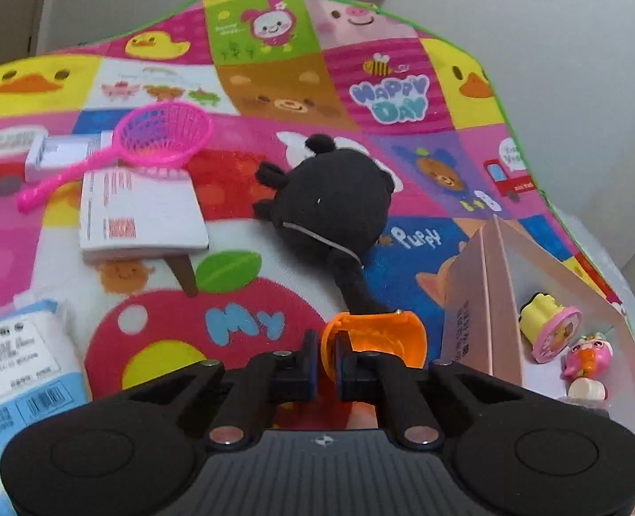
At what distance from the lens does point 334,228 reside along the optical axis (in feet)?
0.605

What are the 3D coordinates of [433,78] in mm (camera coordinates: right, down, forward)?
(219, -340, 526)

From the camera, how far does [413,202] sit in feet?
1.160

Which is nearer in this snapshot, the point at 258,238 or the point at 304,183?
the point at 304,183

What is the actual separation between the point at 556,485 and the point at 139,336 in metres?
0.161

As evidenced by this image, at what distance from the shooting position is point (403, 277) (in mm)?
245

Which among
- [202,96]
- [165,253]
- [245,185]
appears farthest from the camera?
[202,96]

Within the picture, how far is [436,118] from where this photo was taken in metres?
0.531

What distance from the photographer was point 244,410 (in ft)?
0.205

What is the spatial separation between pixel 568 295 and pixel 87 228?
37.3cm

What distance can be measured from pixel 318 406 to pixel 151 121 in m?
0.253

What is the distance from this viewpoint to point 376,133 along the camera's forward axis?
0.494 metres

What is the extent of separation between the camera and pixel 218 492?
1.51 inches

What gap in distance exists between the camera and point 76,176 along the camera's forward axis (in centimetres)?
17.5

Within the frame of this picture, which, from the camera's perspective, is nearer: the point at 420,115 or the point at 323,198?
the point at 323,198

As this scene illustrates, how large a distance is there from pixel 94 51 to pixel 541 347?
28.64 inches

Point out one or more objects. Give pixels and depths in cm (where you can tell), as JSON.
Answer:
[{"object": "orange plastic shell", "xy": [377, 337], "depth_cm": 14.5}, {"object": "pink box", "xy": [488, 315], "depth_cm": 16.1}, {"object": "wipes pack", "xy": [5, 373]}]

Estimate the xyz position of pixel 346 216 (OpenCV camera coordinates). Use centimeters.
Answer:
(1.7, -2.4, 18.7)
